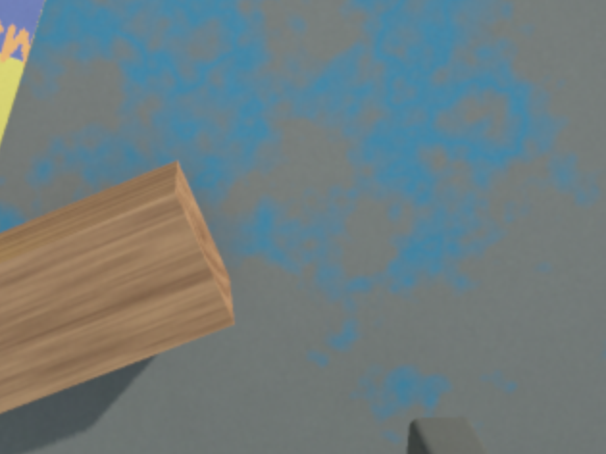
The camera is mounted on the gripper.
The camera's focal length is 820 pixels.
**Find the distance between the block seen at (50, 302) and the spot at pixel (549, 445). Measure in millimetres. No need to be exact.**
154 mm or so.

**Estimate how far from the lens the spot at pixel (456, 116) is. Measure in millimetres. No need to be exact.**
Somewhere near 219 mm.

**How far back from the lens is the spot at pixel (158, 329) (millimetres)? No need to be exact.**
The camera is 197 mm from the spot at pixel (158, 329).

